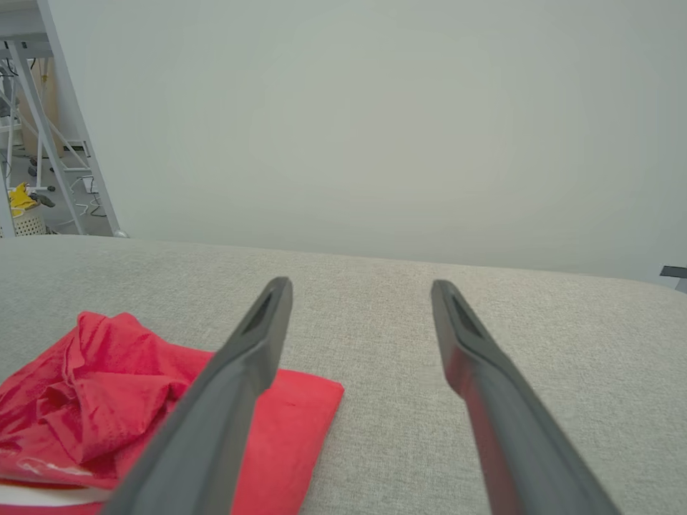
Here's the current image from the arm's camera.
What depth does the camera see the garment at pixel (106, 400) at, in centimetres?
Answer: Approximately 19.9 cm
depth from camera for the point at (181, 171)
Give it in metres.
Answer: Approximately 0.741 m
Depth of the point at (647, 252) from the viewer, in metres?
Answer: Approximately 0.582 m
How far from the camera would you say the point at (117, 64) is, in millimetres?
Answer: Approximately 665 mm
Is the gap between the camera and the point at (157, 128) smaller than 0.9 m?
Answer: Yes
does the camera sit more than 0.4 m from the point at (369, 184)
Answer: Yes
